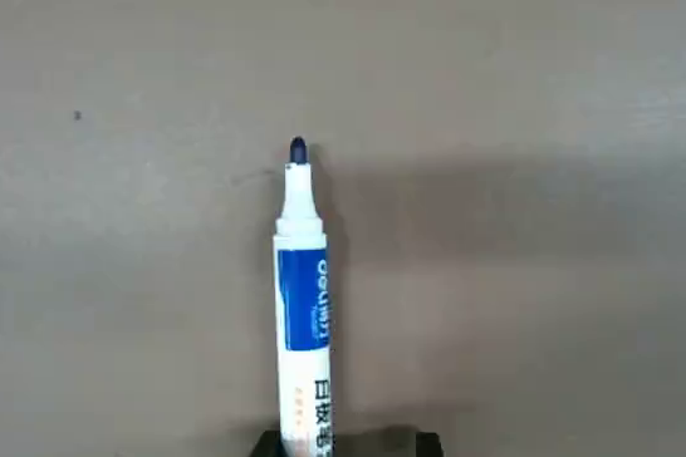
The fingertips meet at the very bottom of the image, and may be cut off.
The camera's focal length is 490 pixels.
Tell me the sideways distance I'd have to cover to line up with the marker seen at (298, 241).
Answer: left: 12 mm
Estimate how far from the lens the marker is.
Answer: 128 mm
